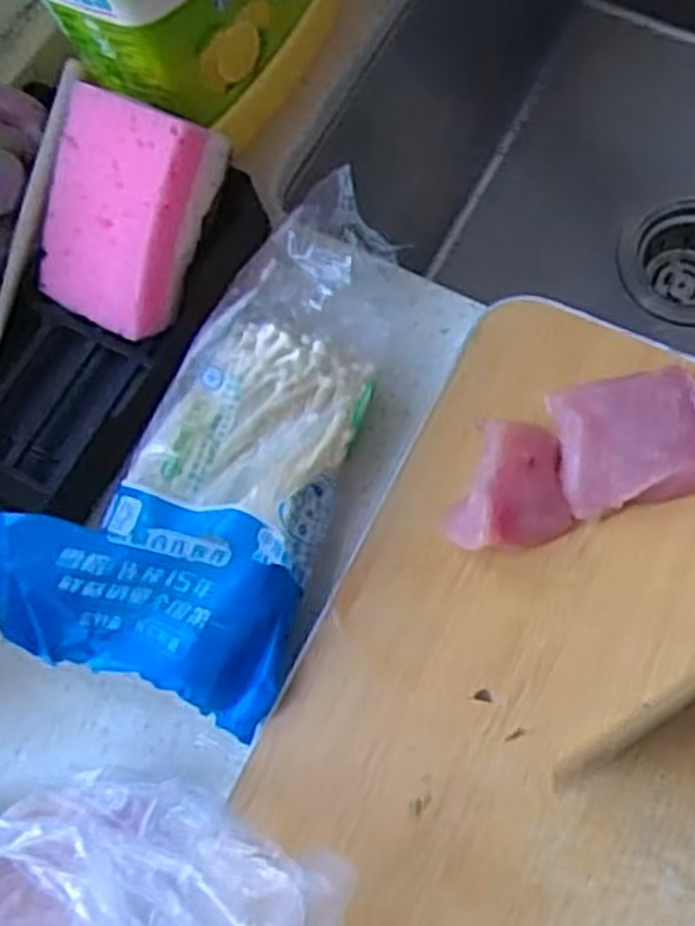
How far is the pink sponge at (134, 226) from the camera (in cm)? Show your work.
Edge pixels: (156, 109), (82, 317)
Real size ≈ 9.5 cm
Size in pixels = √((156 − 82)² + (317 − 109)²) = 221 px
Focal length ≈ 950 px
Depth = focal length × real size / size in pixels = 950 × 9.5 / 221 = 40.8 cm
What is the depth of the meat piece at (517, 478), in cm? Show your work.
Edge pixels: (507, 420), (507, 547)
Real size ≈ 5.2 cm
Size in pixels = 547 − 420 = 127 px
Depth = focal length × real size / size in pixels = 950 × 5.2 / 127 = 38.9 cm
